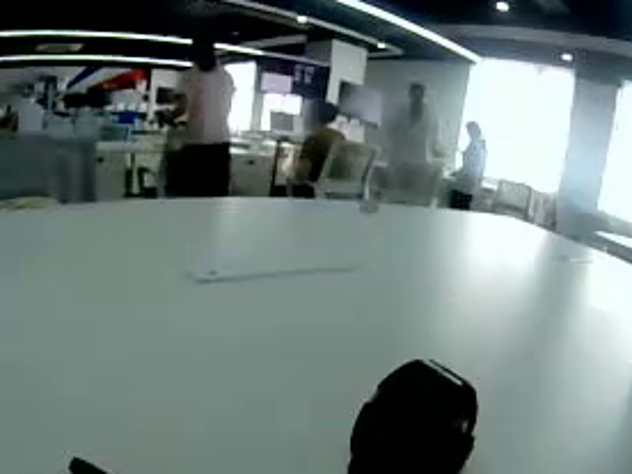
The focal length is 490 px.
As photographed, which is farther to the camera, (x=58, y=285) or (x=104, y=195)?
(x=104, y=195)

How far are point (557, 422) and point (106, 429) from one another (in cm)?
39.6

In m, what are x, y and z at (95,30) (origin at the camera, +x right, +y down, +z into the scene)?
(-2.874, -2.999, 5.767)

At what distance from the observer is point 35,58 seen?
5560mm

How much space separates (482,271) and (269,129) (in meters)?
3.613

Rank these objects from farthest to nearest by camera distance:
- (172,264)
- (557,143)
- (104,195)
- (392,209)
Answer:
(557,143) → (104,195) → (392,209) → (172,264)

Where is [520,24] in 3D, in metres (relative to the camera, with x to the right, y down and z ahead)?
(2.510, -2.783, 5.269)

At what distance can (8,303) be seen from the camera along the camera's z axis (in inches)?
18.53

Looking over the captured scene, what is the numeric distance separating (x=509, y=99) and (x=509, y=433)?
6166 mm

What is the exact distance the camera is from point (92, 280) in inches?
22.46

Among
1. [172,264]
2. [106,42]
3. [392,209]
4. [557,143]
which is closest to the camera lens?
[172,264]

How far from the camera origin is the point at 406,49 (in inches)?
267.74

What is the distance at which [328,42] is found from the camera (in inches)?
270.68

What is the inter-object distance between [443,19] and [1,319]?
6.341 meters

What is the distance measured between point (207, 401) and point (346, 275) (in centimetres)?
41.3

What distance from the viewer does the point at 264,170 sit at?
13.158 feet

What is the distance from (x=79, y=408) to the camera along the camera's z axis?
31.1 cm

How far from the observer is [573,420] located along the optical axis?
406 millimetres

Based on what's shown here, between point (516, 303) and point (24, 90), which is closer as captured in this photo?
point (516, 303)

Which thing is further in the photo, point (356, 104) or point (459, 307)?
point (356, 104)

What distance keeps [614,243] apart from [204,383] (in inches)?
164.84

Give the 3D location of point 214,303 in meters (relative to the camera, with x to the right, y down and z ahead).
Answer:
(-0.118, 0.076, 0.550)

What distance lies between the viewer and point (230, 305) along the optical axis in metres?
0.550
